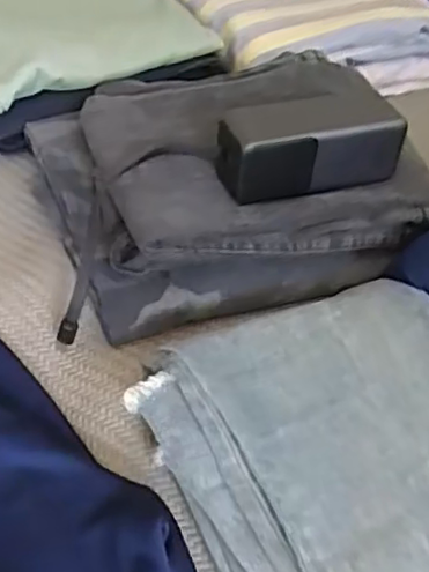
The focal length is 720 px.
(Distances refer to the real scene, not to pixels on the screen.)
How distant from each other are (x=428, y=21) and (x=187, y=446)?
55.9cm

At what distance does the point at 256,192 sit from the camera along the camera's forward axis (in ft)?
1.750

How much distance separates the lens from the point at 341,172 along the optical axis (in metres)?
0.542

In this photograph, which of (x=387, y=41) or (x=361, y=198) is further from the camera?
(x=387, y=41)

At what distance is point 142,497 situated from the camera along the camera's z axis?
1.249 ft

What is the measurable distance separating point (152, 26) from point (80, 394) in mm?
386

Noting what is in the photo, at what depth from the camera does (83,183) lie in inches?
22.44

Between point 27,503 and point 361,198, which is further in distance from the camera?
point 361,198

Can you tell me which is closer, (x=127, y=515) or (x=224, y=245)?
(x=127, y=515)

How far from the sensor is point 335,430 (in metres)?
0.419

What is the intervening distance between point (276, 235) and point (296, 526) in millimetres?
225

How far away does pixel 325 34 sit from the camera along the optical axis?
0.735m

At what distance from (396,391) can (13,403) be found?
0.232 meters

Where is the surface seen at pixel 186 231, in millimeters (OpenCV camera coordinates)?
(-19, -37, 492)

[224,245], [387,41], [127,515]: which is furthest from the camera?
[387,41]

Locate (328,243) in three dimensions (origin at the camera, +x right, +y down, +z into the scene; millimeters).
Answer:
(84, -31, 536)

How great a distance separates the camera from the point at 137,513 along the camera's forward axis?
37.1 cm

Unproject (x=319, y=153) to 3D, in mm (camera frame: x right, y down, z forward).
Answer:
(75, -95, 523)

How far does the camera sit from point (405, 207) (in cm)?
54.1

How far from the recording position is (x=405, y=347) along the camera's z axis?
0.456m

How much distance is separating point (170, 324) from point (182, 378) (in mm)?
93

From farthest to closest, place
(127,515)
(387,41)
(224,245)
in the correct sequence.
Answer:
(387,41) → (224,245) → (127,515)

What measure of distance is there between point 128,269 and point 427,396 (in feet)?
0.698
